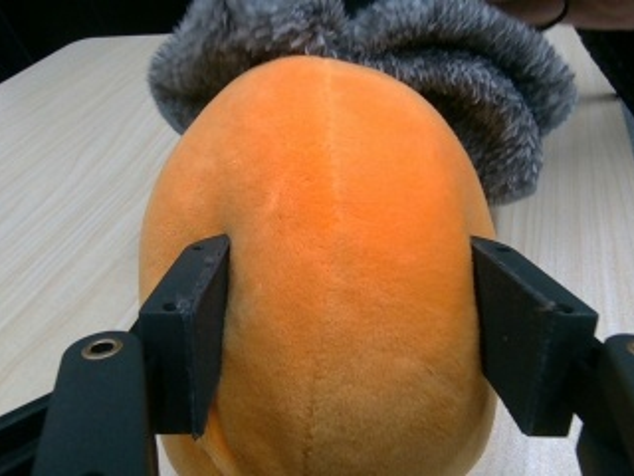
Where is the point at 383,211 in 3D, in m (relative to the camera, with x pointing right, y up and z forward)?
(0.012, 0.005, 0.079)

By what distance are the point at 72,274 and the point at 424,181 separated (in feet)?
0.716

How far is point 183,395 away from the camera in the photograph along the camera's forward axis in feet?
0.219

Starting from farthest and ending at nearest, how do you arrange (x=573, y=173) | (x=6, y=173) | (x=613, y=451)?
(x=6, y=173) → (x=573, y=173) → (x=613, y=451)

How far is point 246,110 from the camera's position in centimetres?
9.2

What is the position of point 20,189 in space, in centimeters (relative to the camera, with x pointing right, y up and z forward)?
(-21.6, 3.5, 30.6)

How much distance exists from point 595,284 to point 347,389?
16.1cm

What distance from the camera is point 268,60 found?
132 millimetres

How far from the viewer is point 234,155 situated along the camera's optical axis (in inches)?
3.50

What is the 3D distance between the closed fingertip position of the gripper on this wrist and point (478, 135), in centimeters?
7.8

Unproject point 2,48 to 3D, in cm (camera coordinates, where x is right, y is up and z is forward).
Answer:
(-101.6, 61.2, 135.6)

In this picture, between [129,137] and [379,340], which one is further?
[129,137]

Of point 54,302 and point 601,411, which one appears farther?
point 54,302

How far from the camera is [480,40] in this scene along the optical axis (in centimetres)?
13.9

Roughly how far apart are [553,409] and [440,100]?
10.7 cm

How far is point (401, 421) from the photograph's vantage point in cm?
7.4

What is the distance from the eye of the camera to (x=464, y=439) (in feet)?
0.270

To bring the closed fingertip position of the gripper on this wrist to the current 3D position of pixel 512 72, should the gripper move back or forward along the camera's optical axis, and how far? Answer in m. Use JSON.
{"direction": "forward", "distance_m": 0.033}

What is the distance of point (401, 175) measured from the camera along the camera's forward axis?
82 millimetres

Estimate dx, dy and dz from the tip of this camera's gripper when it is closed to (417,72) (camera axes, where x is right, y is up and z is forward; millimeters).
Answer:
(26, 61, 27)

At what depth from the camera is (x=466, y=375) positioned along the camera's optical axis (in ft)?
0.267

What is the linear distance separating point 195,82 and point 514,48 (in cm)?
10.7

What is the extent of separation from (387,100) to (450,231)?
3.1 cm

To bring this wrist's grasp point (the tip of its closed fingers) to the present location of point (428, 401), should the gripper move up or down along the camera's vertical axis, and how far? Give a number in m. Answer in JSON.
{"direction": "down", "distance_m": 0.021}

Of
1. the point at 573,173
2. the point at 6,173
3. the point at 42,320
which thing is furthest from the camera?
the point at 6,173

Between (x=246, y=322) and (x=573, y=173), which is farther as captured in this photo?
(x=573, y=173)

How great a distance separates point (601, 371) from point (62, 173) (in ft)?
1.139
